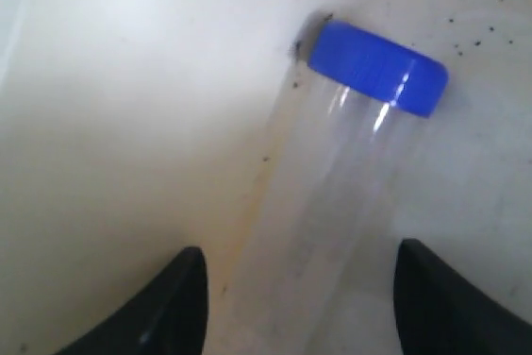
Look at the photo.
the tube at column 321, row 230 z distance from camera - 13 cm.
